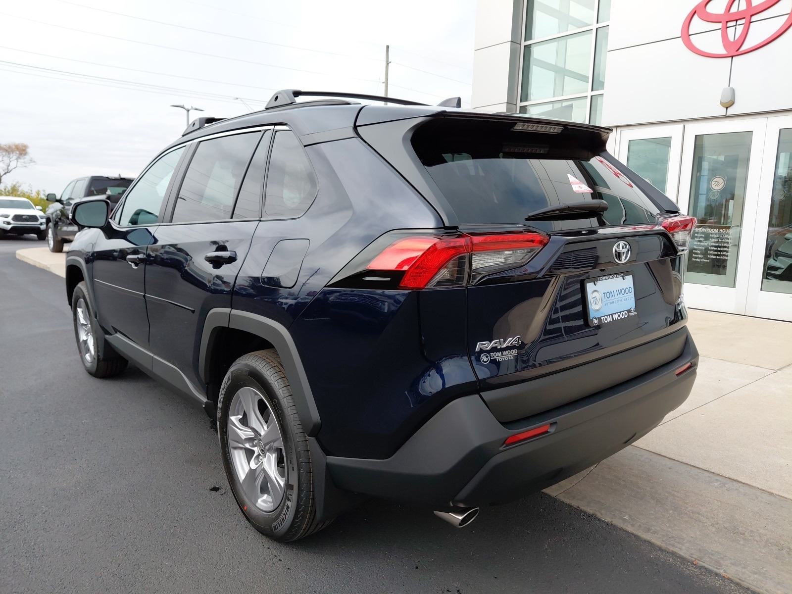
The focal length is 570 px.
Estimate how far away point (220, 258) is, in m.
2.210
